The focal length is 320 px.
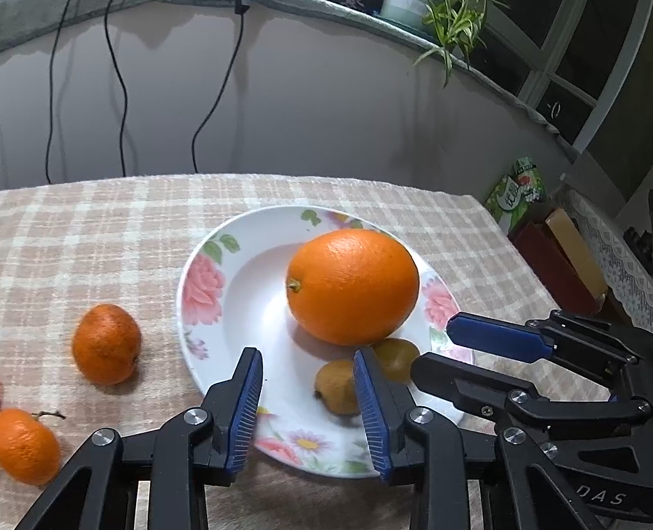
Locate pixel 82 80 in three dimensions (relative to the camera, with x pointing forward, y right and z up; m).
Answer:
(0.261, -0.306, 0.243)

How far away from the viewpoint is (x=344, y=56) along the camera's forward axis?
1.281 feet

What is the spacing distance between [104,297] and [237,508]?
0.462 feet

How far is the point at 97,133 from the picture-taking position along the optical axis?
1.070ft

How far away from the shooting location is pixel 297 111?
0.44 m

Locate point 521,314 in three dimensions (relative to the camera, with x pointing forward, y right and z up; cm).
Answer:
(28.9, 20.9, -5.1)

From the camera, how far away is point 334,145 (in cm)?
51.1

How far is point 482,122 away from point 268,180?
0.54m

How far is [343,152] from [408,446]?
519 mm

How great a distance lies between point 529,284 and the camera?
0.34 m

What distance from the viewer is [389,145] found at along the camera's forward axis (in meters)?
0.55

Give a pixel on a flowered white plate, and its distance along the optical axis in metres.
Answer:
(232, 304), 0.169 metres

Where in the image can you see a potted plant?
(437, 1)

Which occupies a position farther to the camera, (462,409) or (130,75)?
(130,75)

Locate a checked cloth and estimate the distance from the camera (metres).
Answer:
[57,252], 0.160 metres

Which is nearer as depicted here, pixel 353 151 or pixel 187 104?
pixel 187 104

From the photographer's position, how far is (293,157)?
0.50 m

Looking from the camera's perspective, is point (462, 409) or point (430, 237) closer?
point (462, 409)

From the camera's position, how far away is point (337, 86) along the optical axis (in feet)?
1.40
